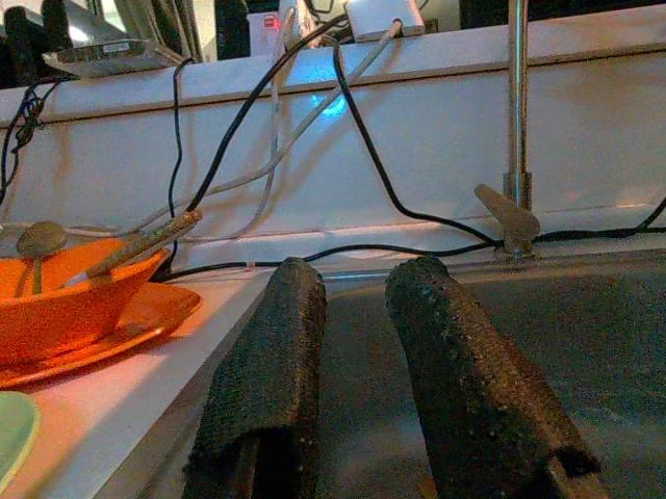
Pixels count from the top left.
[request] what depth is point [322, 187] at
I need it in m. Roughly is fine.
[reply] Roughly 0.49m
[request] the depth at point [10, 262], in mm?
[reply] Roughly 379mm
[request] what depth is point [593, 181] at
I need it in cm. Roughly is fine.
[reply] Roughly 47cm
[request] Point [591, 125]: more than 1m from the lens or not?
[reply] No
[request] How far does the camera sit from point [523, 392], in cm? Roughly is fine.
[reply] Roughly 6cm
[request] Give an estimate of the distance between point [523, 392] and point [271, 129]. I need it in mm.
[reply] Roughly 452mm
